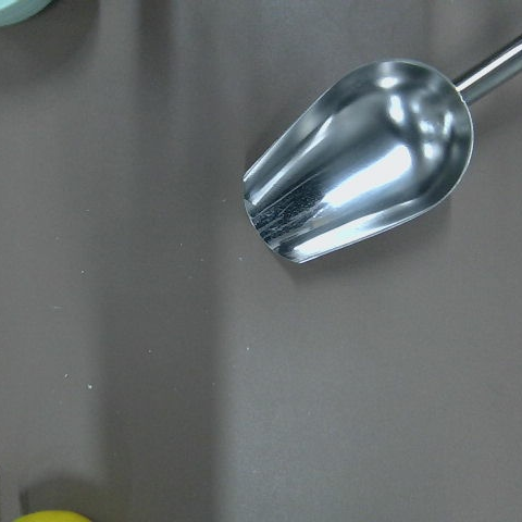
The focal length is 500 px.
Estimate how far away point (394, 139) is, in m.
0.314
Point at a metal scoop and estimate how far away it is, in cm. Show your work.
Position in the image: (363, 158)
Endpoints: (396, 60), (451, 192)
Apparent span = √((451 − 396)² + (192 − 60)²) = 143 px
Physical span ≈ 8.6 cm
Distance = focal length × physical span ÷ apparent span = 500 × 8.6 ÷ 143 = 30.1 cm
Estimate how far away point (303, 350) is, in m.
0.347
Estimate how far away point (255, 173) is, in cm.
33.0
